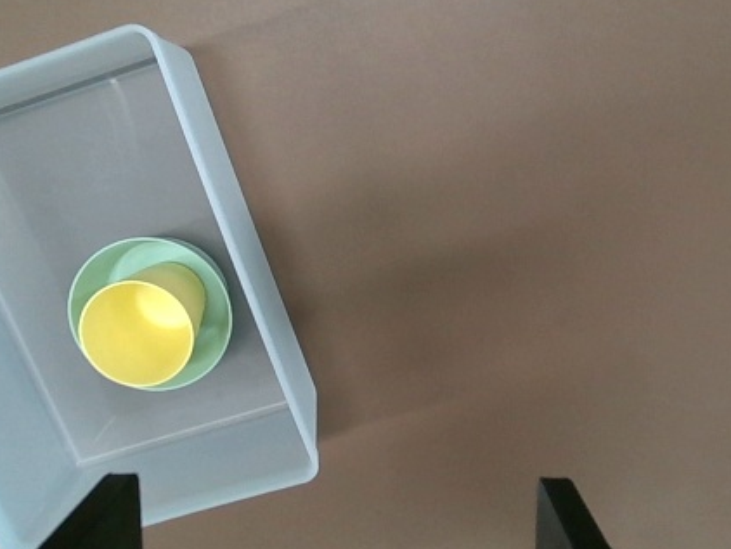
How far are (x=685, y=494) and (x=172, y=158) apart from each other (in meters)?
0.529

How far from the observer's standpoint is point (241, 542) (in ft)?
2.068

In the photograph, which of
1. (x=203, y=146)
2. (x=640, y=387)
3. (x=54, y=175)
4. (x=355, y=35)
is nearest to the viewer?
(x=203, y=146)

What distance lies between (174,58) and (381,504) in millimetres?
415

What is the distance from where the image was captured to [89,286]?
0.529 m

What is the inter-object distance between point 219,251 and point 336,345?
0.404 ft

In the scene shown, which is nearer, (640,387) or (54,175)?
(54,175)

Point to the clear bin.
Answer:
[243,229]

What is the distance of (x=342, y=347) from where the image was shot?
0.565m

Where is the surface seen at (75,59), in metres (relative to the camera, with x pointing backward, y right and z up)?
(-0.430, -0.188, 0.139)

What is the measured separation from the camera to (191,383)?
579mm

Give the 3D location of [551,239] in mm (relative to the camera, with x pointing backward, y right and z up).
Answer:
(-530, 148, 28)

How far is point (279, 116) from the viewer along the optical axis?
50.5 centimetres

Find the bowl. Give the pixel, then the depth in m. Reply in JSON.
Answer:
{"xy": [219, 314], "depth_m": 0.535}

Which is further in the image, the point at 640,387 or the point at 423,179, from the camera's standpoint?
the point at 640,387

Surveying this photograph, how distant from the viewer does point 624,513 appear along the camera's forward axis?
0.608 m

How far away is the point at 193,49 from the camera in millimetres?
489

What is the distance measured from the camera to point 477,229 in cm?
52.9

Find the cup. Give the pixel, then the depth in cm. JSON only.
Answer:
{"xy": [139, 333], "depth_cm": 48.1}

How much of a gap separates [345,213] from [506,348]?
17.6 centimetres
